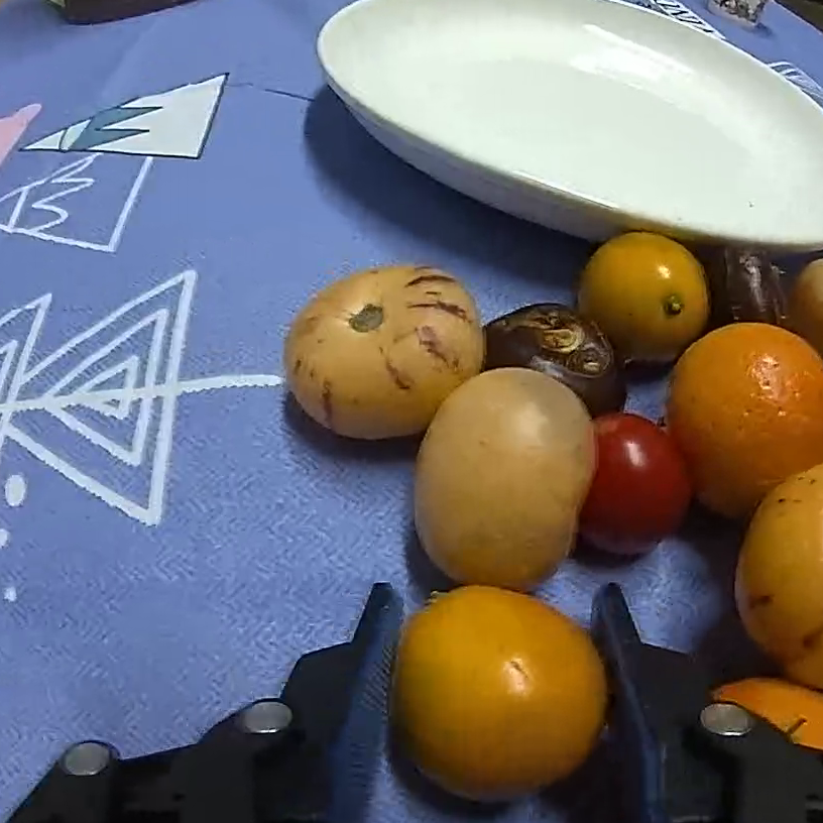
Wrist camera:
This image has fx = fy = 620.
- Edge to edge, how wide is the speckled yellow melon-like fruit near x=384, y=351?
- 4.6 cm.
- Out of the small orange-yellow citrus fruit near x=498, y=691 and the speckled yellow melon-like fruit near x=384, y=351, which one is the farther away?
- The speckled yellow melon-like fruit.
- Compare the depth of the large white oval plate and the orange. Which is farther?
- The large white oval plate.
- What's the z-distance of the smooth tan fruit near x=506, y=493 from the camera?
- 10.8 cm.
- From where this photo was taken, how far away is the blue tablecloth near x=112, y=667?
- 10.7 cm.
